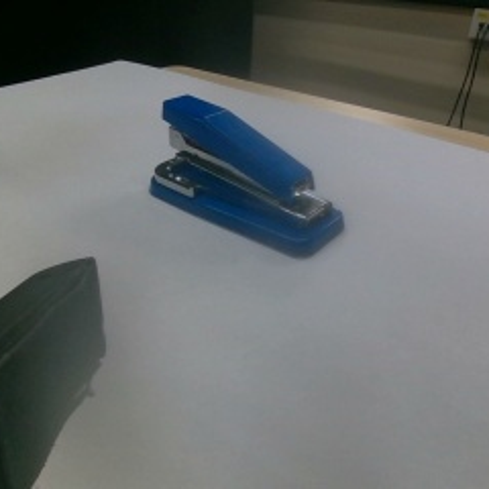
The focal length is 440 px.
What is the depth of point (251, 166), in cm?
25.8
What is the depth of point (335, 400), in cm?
17.2
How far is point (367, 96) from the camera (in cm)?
153.5
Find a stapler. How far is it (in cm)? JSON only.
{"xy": [233, 180], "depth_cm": 27.5}
